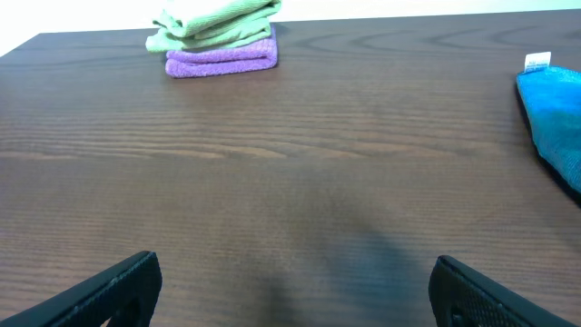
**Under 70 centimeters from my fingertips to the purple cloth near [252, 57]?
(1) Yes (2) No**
1

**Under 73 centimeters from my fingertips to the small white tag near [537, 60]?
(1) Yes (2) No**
1

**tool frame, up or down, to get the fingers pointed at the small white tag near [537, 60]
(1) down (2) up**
2

